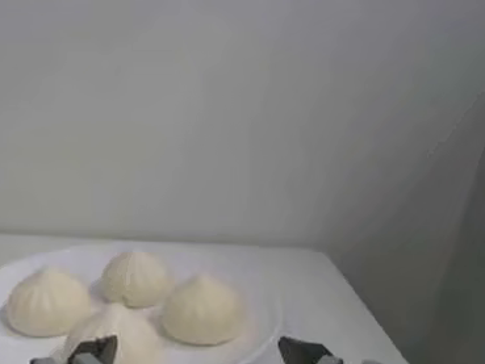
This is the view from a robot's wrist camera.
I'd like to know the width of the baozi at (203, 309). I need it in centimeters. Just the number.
7.6
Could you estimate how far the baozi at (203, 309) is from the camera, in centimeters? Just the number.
38.4
